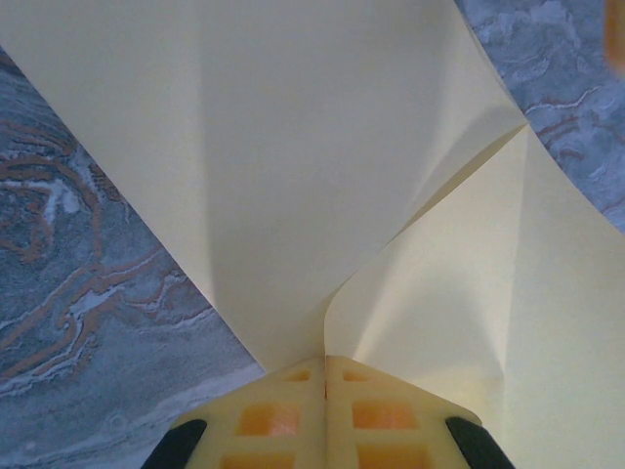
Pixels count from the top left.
> How far back from the lens is the paper at (x=293, y=147)? Measure in m.
0.09
> Between the spot at (x=34, y=298) and the spot at (x=438, y=122), which is nearer the lens?
spot at (x=34, y=298)
> Of the spot at (x=592, y=236) and the spot at (x=258, y=54), which one is farther from the camera?
spot at (x=592, y=236)
> So how far away from us is the spot at (x=198, y=246) in this picture? Measure in m.
0.09
> Could you tell me how far apart the spot at (x=438, y=122) and the paper at (x=293, y=147) really are? Measure in m.
0.04
> what depth is the spot at (x=130, y=60) at
Measure in m.
0.08
> What is the distance between the camera and the spot at (x=133, y=132)? Measure in m.
0.09
